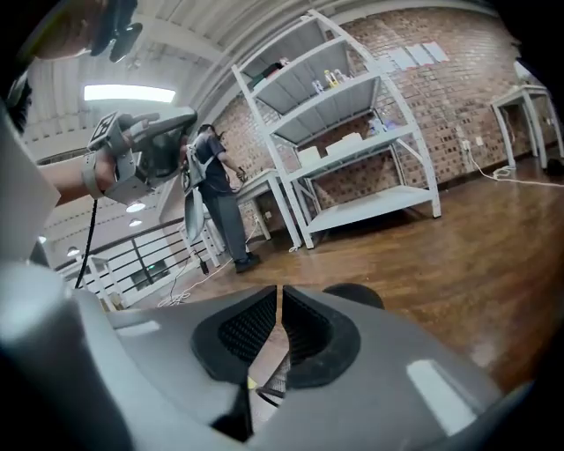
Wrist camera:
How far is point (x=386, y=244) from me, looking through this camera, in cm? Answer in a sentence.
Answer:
The distance from the camera to point (x=386, y=244) is 64.0 cm.
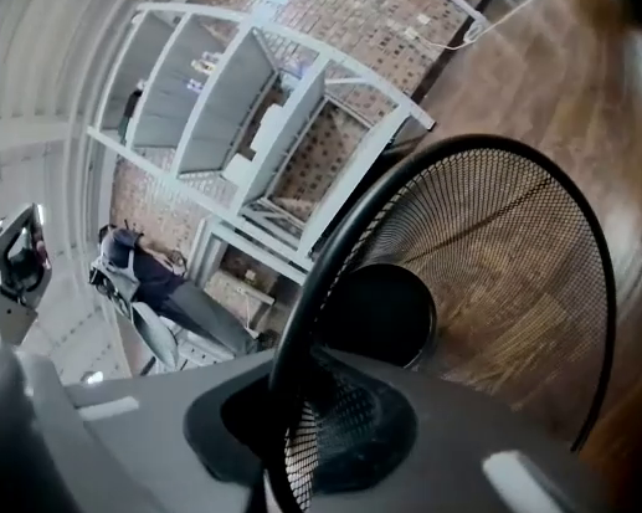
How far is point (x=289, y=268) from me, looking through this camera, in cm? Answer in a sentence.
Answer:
The distance from the camera to point (x=289, y=268) is 111.8 cm.
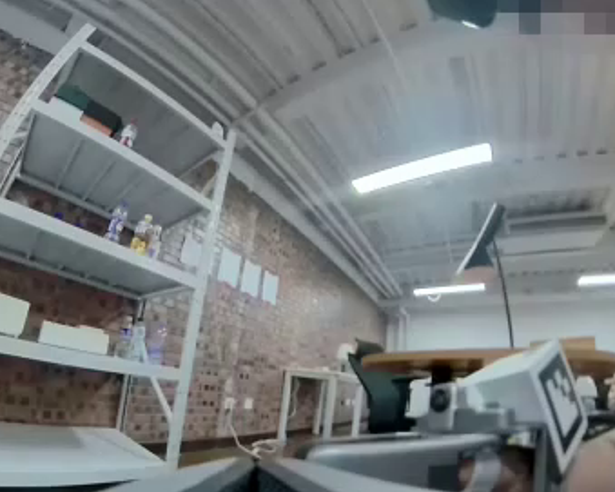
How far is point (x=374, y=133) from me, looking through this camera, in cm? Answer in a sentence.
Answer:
The distance from the camera to point (x=374, y=133) is 272.0 cm.
